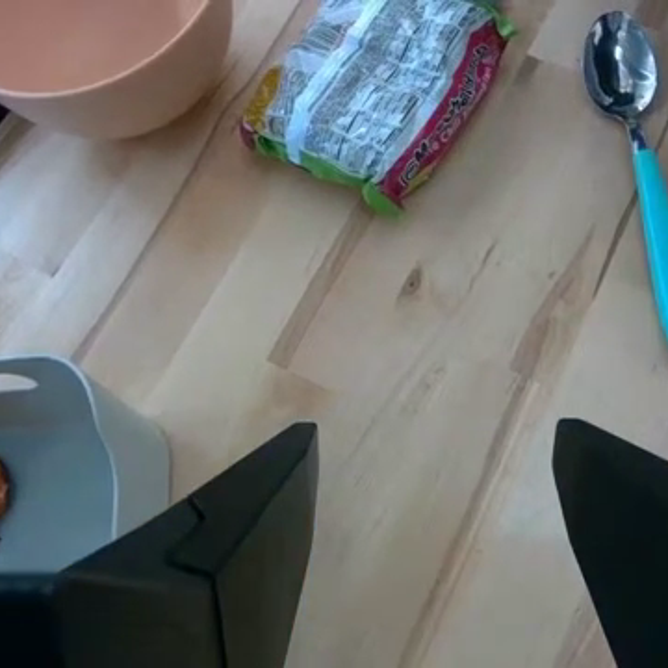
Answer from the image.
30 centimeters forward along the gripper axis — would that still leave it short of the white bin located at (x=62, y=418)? no
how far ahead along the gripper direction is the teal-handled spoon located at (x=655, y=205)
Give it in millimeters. 200 millimeters
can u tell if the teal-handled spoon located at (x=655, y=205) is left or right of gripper right
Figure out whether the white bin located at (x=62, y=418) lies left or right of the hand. left
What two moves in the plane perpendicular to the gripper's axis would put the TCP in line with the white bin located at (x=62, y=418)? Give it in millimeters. 162 millimeters left, 76 millimeters down
